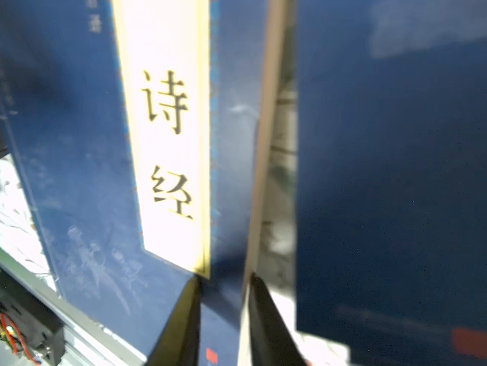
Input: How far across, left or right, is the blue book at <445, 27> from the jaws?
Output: I'd say 4 centimetres to the right.
